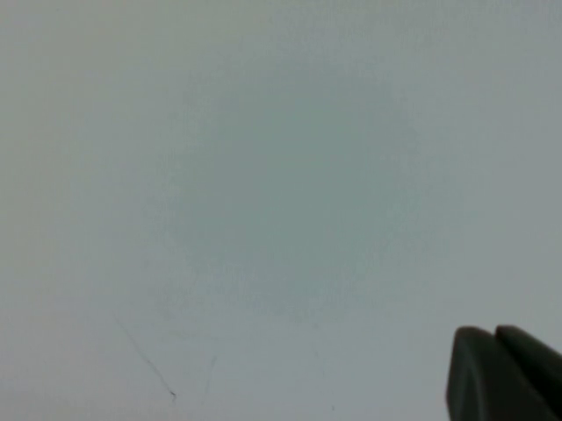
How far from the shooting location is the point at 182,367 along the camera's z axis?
554 mm

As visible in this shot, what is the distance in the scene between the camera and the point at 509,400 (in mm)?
86

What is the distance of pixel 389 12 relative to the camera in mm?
425

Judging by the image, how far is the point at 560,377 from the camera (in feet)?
0.305

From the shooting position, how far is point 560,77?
42.5 cm
